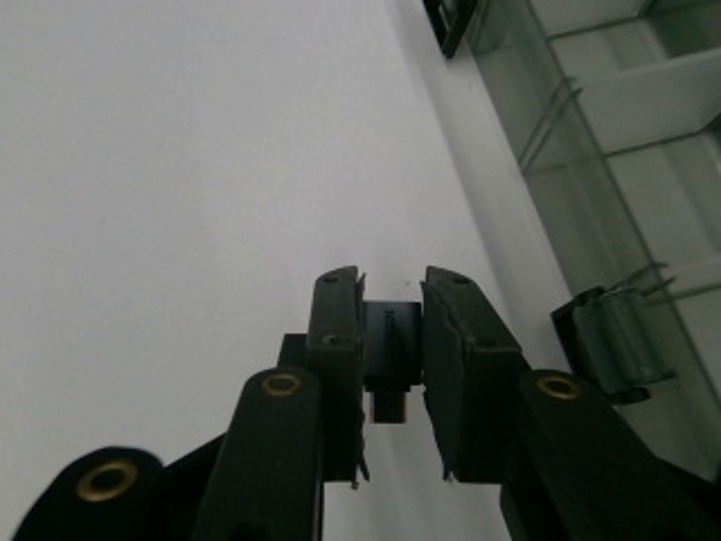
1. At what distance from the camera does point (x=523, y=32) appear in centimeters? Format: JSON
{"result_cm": 13}
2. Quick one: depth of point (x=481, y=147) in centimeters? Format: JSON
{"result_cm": 16}
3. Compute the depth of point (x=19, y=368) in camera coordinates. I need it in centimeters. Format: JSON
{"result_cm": 14}
